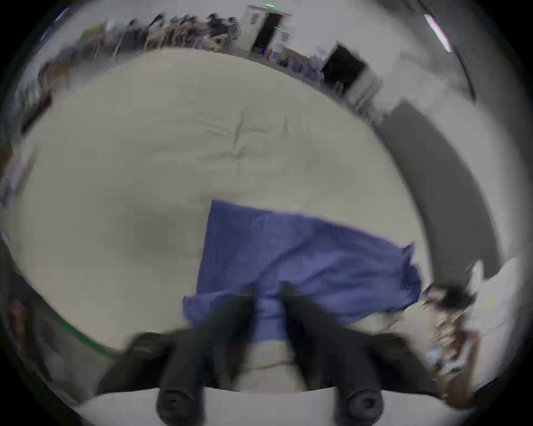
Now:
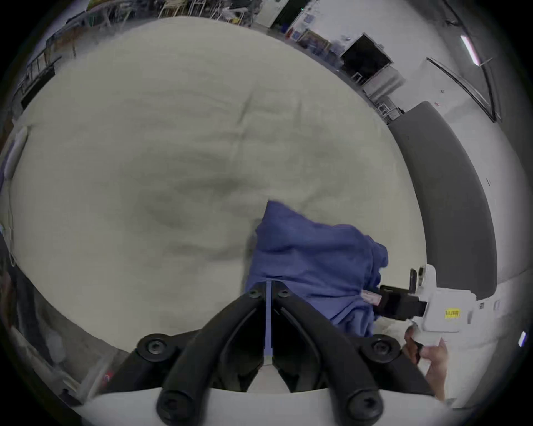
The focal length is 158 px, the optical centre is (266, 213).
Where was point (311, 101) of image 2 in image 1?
[297, 117]
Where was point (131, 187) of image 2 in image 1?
[138, 203]
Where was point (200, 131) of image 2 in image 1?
[198, 152]
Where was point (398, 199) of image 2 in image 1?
[393, 198]
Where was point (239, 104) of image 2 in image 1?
[231, 126]
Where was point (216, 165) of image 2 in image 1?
[215, 181]
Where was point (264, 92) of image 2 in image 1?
[253, 113]
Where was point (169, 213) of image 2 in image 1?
[175, 225]
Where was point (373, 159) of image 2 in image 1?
[362, 164]
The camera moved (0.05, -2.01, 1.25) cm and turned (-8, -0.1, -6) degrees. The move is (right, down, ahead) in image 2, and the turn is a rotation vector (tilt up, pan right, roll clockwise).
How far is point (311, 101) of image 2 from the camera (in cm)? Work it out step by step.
Same point in image 1: (297, 117)
Lens distortion: too large to triangulate
Depth by eye ≈ 37.2 cm
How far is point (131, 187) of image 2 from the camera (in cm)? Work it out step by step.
Same point in image 1: (138, 203)
Lens distortion: too large to triangulate
Depth by eye ≈ 13.4 cm
